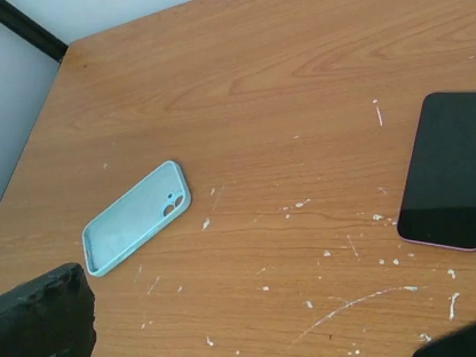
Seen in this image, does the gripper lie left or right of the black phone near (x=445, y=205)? Left.
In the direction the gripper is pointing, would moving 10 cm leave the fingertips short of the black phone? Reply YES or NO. YES.
